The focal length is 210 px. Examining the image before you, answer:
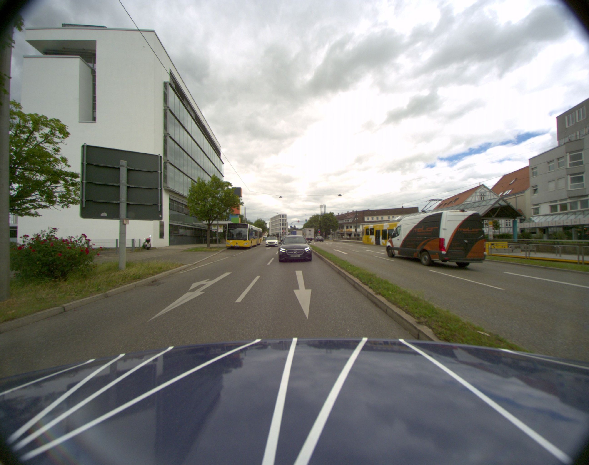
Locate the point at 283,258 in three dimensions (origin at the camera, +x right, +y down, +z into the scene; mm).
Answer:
(-650, 1310, 11202)

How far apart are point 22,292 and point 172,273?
3873mm

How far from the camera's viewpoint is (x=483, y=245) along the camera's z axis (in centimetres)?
783

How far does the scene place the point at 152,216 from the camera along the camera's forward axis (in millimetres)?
9351

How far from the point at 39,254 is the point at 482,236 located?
47.7 ft

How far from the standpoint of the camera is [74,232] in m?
21.9

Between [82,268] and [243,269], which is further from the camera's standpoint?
[243,269]

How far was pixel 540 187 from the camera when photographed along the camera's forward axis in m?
31.6

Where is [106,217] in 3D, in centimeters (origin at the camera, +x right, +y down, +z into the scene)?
(-784, -72, 857)

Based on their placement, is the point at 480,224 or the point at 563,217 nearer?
the point at 480,224

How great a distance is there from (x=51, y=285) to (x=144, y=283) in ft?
7.68

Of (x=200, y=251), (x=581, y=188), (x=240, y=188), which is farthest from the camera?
(x=240, y=188)

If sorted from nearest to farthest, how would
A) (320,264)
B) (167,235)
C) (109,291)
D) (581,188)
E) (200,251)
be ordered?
(109,291) < (320,264) < (200,251) < (167,235) < (581,188)

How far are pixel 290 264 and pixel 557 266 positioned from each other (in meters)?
13.2

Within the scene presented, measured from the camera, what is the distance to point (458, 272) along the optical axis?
9.08 m

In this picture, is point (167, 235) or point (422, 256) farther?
point (167, 235)

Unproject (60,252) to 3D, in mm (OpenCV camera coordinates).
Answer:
(-7020, 514, 6181)

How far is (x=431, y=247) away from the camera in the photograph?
378 inches

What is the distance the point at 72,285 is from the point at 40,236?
1.73m

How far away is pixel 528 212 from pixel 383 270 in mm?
52644

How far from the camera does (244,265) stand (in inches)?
463

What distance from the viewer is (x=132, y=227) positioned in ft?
72.5

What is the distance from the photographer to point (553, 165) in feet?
100.0
